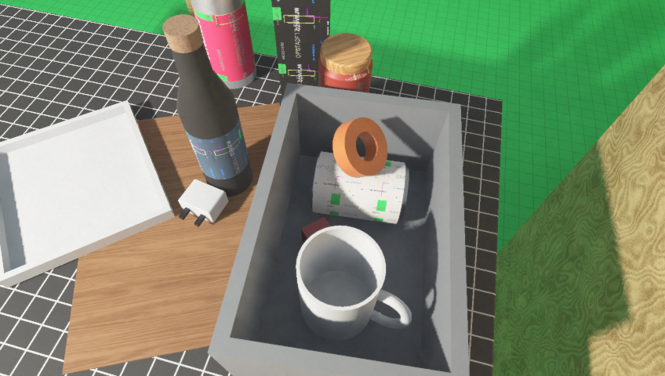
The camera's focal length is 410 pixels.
How far into the scene is the spot at pixel x=479, y=220, counting from the camera? I need it in millimetres. Number only.
=> 524
how far away is the charger located at x=202, y=202 from the camera in this shot
I need it in millimetres. Number only.
=> 495
I'd like to know which is nearer the camera: the spot at pixel x=461, y=42 or the mug located at x=343, y=282.
=> mug located at x=343, y=282
Can you tell if the spot at pixel x=237, y=323 is closer to the camera than the spot at pixel x=18, y=363? Return a boolean.
=> true
How far from the camera would you say the spot at pixel x=290, y=117 is? I need it in millimetres. Number only.
=> 455
What distance separates the charger located at x=202, y=202 from the can located at x=358, y=192? I need it in millimetres. Number only.
=> 188
